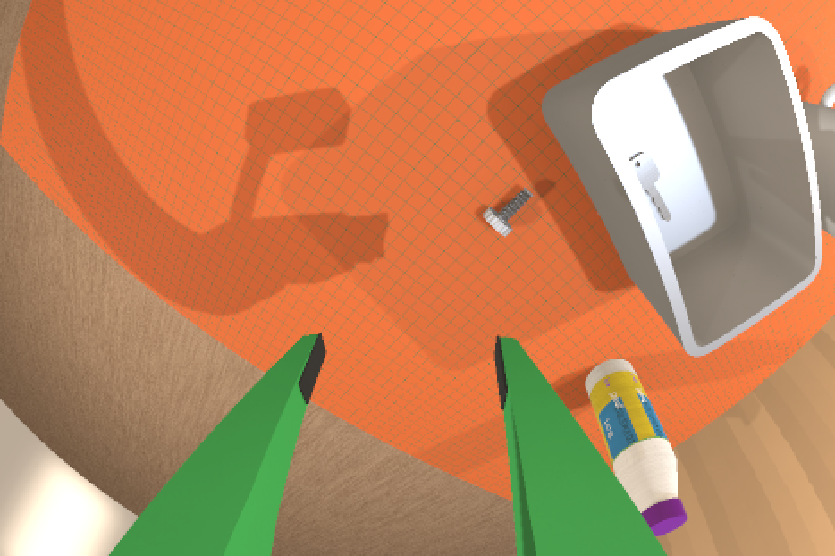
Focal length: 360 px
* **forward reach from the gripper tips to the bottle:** 4.9 cm
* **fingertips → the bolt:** 13.6 cm
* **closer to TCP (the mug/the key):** the key
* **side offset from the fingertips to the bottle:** right: 13.4 cm
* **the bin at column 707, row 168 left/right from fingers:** right: 18.0 cm
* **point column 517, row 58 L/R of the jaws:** right
